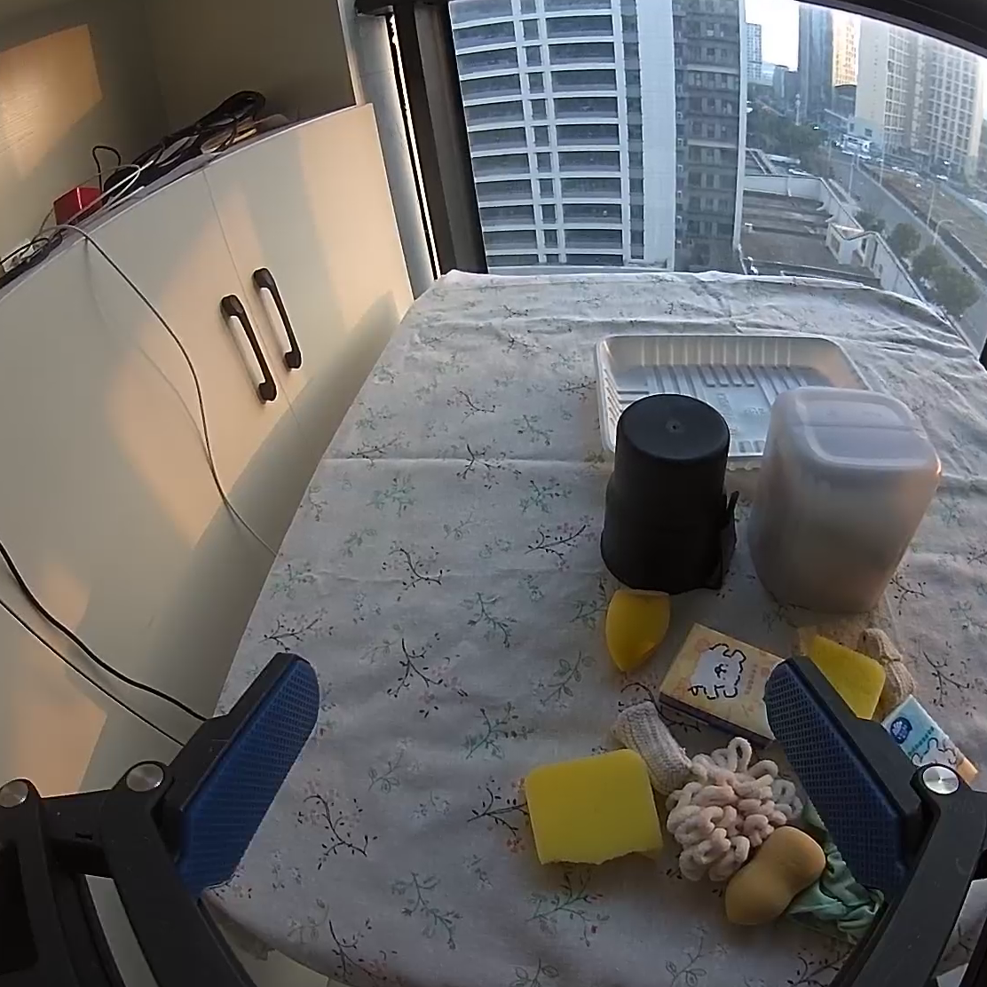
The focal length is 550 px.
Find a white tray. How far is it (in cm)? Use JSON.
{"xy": [722, 360], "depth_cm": 54.8}
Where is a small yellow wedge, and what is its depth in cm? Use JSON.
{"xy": [635, 632], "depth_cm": 32.1}
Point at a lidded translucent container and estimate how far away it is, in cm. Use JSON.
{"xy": [841, 493], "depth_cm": 27.8}
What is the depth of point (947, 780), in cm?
6.1
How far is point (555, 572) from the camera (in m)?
0.391
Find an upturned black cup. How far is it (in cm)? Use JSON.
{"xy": [667, 497], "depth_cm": 31.6}
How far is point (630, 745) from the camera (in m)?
0.286
